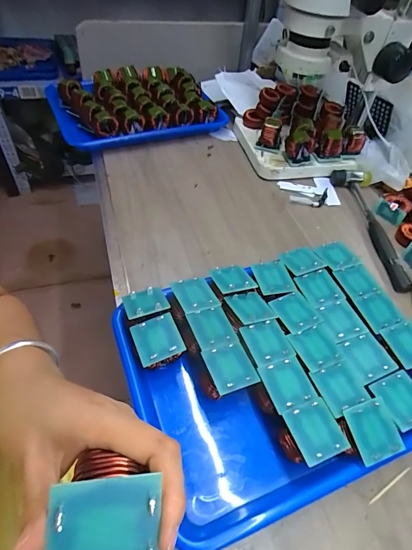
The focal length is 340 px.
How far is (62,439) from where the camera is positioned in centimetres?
17.2

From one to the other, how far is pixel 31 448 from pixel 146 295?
0.752ft

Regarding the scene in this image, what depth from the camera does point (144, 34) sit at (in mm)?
1084

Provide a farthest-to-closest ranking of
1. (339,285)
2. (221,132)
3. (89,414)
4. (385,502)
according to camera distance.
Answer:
(221,132)
(339,285)
(385,502)
(89,414)

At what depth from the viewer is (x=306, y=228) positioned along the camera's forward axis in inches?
21.82

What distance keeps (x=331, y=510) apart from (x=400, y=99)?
705mm

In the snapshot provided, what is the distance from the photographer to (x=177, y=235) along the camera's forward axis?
0.513 meters

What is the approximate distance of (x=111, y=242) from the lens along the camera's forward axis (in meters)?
0.495

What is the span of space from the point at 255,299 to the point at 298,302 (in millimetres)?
50

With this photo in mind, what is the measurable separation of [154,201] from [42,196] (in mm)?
1393

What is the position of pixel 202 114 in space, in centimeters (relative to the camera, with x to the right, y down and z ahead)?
(-0.8, -33.1, 69.8)

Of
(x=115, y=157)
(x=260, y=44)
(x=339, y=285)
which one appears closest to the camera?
(x=339, y=285)

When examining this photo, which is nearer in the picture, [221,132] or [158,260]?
[158,260]

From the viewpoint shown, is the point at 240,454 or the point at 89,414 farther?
the point at 240,454

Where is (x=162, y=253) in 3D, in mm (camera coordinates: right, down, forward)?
(-63, -31, 483)

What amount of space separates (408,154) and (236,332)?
544mm

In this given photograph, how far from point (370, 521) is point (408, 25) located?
702mm

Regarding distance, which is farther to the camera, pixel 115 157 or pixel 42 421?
pixel 115 157

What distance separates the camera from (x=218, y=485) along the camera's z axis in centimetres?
30.5

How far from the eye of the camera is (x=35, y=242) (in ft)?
5.164

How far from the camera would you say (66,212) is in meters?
1.691

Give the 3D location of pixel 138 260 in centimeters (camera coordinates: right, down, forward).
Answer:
(-9.6, -2.1, 47.6)

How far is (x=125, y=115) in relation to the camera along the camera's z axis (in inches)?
25.53
